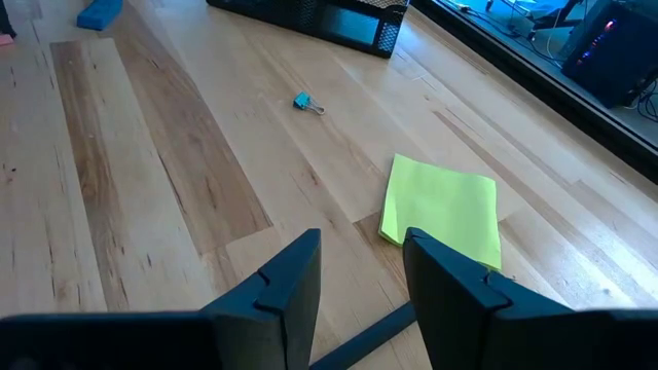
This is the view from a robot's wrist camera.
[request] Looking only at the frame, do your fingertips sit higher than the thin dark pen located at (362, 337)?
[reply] Yes.
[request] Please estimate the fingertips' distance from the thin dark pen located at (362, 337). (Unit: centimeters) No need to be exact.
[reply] Distance is 8 cm.
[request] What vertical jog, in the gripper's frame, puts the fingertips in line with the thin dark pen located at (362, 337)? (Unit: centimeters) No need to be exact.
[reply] It's 7 cm down in the gripper's frame.
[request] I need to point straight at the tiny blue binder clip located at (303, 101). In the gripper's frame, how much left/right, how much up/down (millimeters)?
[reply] You'd move 37 mm left and 25 mm up.
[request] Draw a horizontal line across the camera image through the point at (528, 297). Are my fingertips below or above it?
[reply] The fingertips appear above the point at (528, 297) in the camera image.
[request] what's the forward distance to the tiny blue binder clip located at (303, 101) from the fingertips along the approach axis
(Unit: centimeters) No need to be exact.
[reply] Approximately 18 cm.
